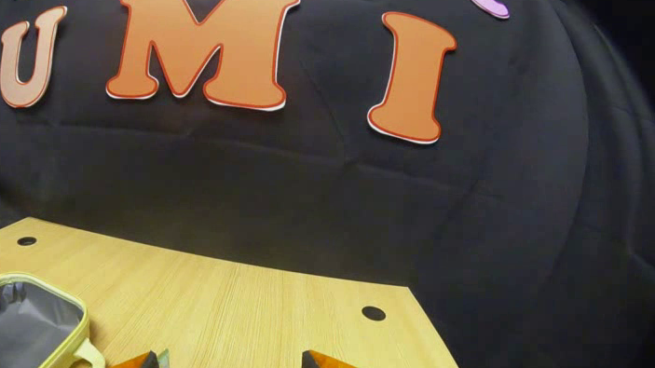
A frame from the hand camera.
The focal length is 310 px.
<question>Depth check: is the spot at pixel 407,323 in front of the spot at pixel 254,352 from the camera's point of view? Format: JSON</question>
<answer>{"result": false}</answer>
<question>Pick the farther one: the spot at pixel 434,170 or the spot at pixel 192,141. Format: JSON</question>
<answer>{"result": "spot at pixel 434,170"}</answer>
<question>What depth would a depth sensor at the camera report for the spot at pixel 156,209 (cm)? Roughly is fine. Format: JSON</question>
<answer>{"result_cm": 57}</answer>
<question>Need depth of the spot at pixel 393,318 from the camera. I need it in cm. Roughly is fine. Format: JSON</question>
<answer>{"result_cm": 58}</answer>
<question>What's the camera depth reading for the spot at pixel 38,166 (cm)? Roughly is fine. Format: JSON</question>
<answer>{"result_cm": 48}</answer>
<question>Can you measure the spot at pixel 434,170 to the spot at pixel 156,209 (cm)? Roughly is fine. Format: JSON</question>
<answer>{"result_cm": 61}</answer>
